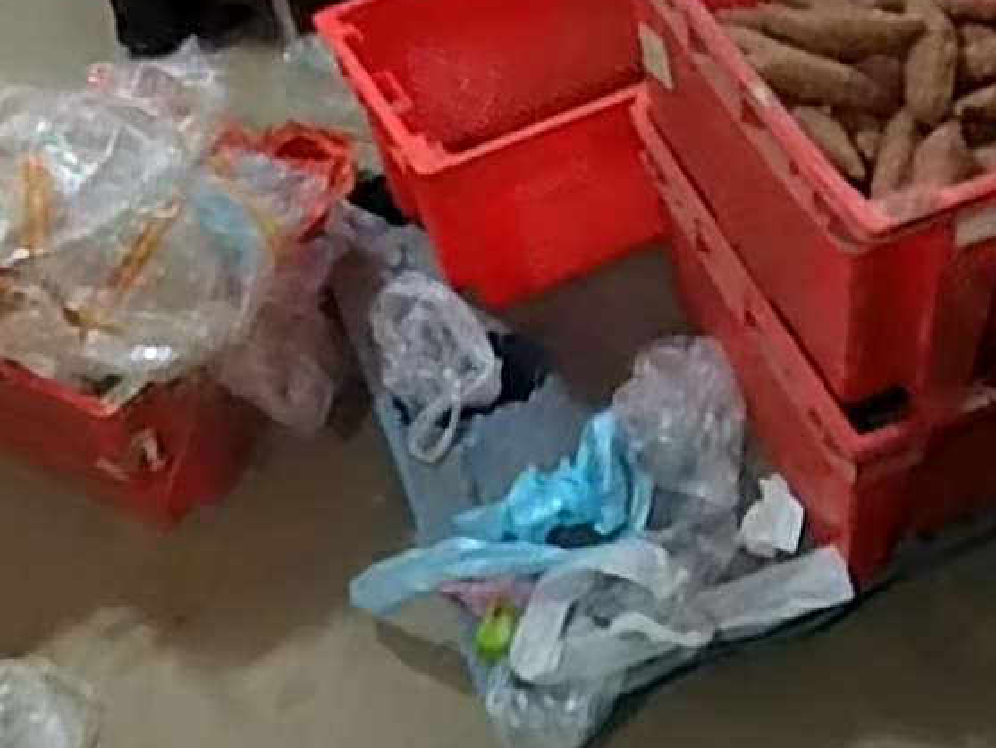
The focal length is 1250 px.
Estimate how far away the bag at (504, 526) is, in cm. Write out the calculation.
Endpoints: (352, 605), (618, 426)
Real size ≈ 38.9 cm
Apparent size = sqrt((618 - 352)^2 + (605 - 426)^2) = 321 px
Distance = focal length * real size / apparent size = 1250 * 38.9 / 321 = 151.5 cm
